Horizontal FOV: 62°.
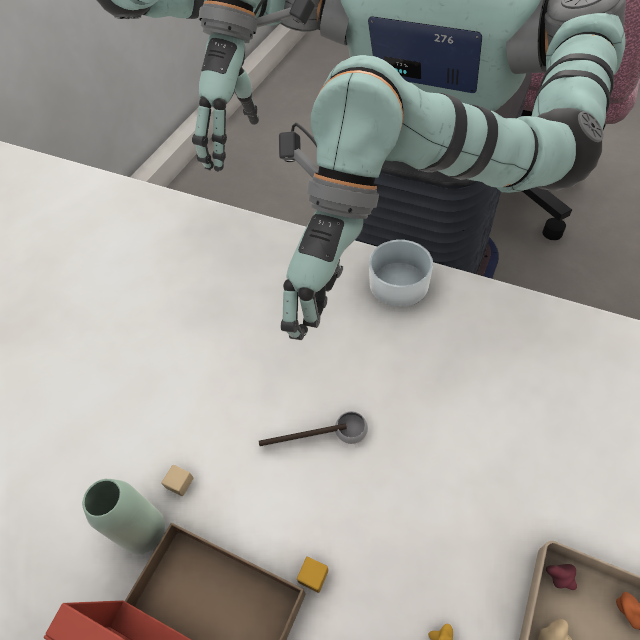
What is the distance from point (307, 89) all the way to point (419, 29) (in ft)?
6.12

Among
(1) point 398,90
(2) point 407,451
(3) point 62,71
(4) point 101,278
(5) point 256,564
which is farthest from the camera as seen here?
(3) point 62,71

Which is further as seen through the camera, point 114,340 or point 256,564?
point 114,340

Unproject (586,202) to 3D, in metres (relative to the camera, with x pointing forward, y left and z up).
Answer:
(2.002, -1.004, 0.443)

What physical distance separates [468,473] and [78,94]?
5.799ft

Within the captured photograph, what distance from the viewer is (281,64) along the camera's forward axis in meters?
2.73

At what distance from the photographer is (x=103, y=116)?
1.91 m

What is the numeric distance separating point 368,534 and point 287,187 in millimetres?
1725

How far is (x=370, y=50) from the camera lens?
0.93 m

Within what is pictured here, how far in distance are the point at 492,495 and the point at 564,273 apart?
1.35 meters

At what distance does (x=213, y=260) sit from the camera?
3.077 ft

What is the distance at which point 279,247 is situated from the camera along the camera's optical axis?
0.95 meters

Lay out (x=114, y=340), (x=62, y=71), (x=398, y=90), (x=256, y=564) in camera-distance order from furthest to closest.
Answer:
(x=62, y=71), (x=114, y=340), (x=256, y=564), (x=398, y=90)

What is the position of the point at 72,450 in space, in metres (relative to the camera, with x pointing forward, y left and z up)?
(0.742, 0.346, -0.182)

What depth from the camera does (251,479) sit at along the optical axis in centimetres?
70.1

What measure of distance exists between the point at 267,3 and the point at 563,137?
0.57m

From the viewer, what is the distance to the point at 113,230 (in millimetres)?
1000

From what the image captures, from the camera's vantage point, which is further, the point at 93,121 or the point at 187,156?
the point at 187,156

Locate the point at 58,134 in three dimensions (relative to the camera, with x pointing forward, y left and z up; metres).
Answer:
(1.761, 0.866, 0.614)

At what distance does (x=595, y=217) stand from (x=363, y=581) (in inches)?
70.07

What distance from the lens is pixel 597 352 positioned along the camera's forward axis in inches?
30.65

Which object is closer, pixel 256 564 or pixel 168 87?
pixel 256 564

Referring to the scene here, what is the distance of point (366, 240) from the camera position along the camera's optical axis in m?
1.23
